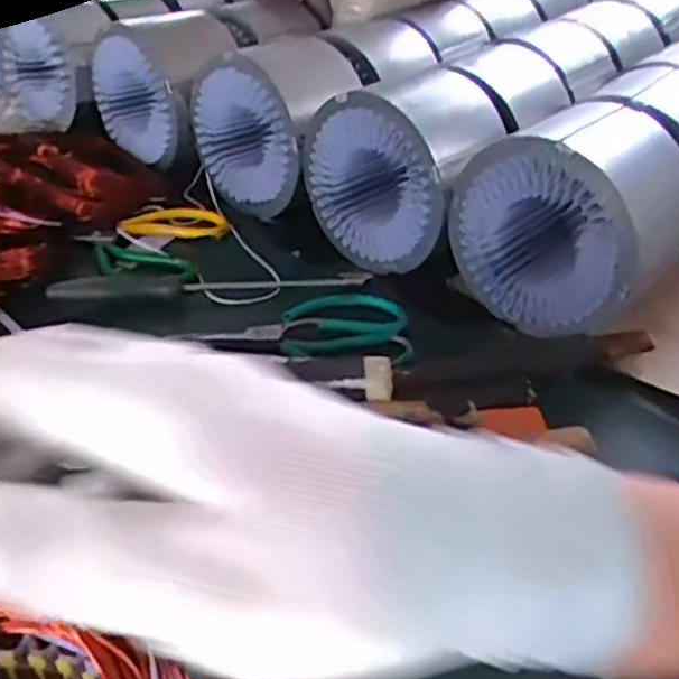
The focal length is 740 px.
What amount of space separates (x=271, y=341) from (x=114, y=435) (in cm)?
40.1

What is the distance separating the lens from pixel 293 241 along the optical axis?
2.468 feet

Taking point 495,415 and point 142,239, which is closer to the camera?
point 495,415

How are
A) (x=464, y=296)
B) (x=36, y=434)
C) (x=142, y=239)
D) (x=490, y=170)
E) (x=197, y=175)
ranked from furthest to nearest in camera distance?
1. (x=197, y=175)
2. (x=142, y=239)
3. (x=464, y=296)
4. (x=490, y=170)
5. (x=36, y=434)

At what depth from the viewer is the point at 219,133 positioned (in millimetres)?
758

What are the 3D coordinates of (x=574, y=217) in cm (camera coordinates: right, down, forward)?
(16.6, -8.6, 51.8)

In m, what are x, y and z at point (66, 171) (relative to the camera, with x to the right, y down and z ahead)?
(-0.278, -0.171, 0.766)

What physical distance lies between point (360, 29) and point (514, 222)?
0.429m

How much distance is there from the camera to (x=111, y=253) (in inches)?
27.06

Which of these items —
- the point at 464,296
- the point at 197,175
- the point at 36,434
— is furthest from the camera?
the point at 197,175

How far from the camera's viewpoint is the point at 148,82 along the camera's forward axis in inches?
30.38

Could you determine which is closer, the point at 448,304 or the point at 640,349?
the point at 640,349

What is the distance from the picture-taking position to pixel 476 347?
61.4cm

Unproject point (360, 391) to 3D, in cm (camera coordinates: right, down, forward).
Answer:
(1.3, 3.3, 47.4)

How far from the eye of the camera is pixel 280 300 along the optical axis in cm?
64.1

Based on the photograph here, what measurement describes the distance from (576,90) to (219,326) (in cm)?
45.0

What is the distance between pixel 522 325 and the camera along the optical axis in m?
0.597

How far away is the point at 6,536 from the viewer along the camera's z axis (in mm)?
138

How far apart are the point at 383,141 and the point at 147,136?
1.107ft

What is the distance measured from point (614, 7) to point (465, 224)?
0.496 metres

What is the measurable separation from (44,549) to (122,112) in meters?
0.779

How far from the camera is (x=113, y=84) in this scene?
0.840 m

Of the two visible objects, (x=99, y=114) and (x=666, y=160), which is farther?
(x=99, y=114)
